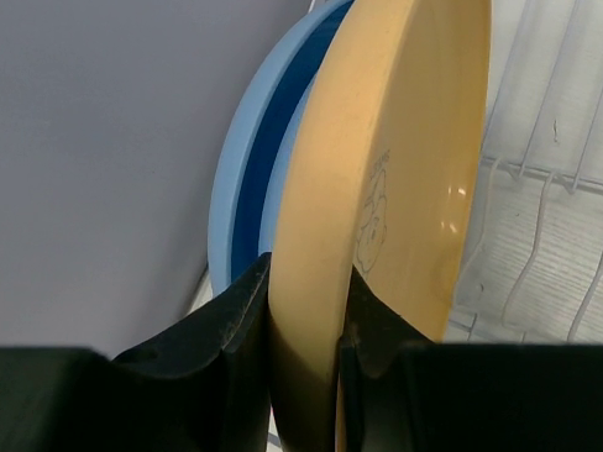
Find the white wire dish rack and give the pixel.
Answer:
(602,152)

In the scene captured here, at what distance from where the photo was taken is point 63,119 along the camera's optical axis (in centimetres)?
28.4

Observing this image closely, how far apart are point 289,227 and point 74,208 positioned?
268mm

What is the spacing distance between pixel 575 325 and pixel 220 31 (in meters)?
0.305

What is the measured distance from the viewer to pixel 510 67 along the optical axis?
32.5cm

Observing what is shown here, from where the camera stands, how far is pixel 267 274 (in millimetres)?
123

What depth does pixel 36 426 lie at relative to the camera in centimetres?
3.1

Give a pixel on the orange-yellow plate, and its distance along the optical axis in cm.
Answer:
(410,140), 19.7 cm

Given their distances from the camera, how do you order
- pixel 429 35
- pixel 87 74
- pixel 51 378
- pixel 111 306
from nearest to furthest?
pixel 51 378, pixel 429 35, pixel 87 74, pixel 111 306

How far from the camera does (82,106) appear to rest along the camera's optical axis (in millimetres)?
290

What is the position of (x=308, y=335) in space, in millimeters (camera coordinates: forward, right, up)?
(92, 1, -21)

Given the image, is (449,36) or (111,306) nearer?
(449,36)

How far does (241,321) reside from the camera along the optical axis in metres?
0.093

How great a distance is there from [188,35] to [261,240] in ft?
0.712

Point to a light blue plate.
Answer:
[250, 172]

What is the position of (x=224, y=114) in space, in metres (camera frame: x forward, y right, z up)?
(0.395, -0.063, 0.091)

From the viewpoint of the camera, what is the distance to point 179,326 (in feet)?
0.299

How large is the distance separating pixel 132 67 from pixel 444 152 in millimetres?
202

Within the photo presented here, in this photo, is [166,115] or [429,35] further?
[166,115]

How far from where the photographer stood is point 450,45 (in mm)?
196
